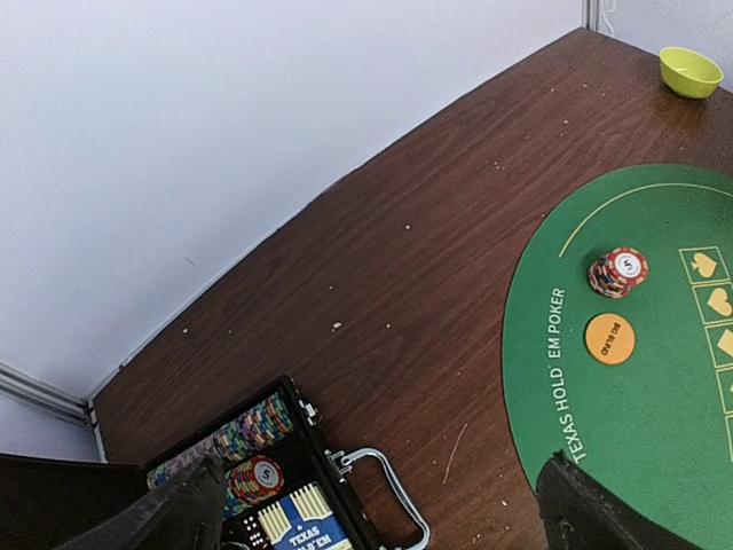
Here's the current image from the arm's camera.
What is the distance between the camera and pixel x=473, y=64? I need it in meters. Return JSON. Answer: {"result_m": 0.525}
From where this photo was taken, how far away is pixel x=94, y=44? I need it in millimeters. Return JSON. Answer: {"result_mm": 242}
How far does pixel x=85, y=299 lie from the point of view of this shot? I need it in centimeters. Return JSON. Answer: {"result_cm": 38.7}
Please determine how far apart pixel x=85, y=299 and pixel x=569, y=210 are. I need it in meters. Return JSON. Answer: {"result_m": 0.588}
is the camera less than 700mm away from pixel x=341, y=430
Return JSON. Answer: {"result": true}
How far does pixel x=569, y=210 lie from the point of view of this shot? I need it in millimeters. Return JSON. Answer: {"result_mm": 389}
